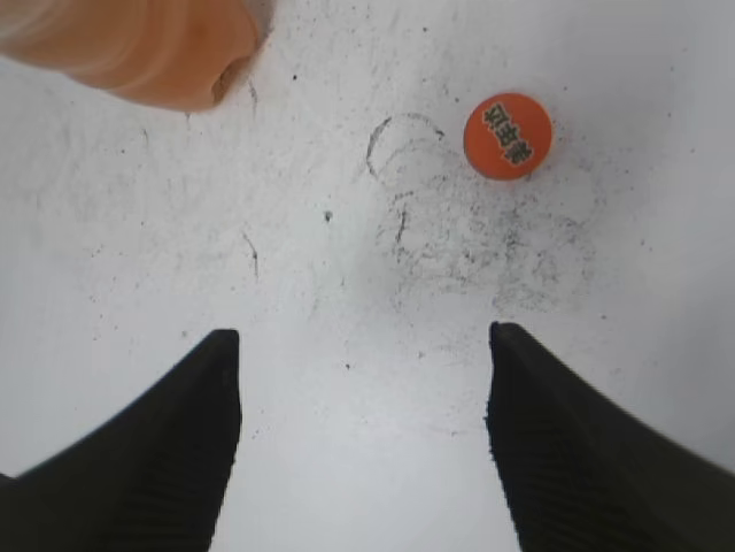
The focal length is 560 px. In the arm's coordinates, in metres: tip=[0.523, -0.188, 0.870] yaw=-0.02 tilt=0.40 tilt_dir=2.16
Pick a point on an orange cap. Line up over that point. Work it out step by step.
Orange cap: at (508, 136)
Spot straight below the gripper: (418, 299)
Error right in the image ≈ 0.031 m
Error up in the image ≈ 0.058 m
Image right, in the arm's axes = (cos(yaw), sin(yaw)) = (cos(-0.02), sin(-0.02)) = (1.000, -0.020)
Image up, in the arm's axes = (-sin(yaw), cos(yaw)) = (0.020, 1.000)
Move = error right × image right + error up × image up = 0.031 × (1.000, -0.020) + 0.058 × (0.020, 1.000) = (0.032, 0.057) m
Target = tip + move = (0.523, -0.188) + (0.032, 0.057) = (0.555, -0.131) m
Distance to move = √(0.032² + 0.057²) = 0.065 m
Lined up before the move (within 0.02 m)? 0.065 ≥ 0.02, so no
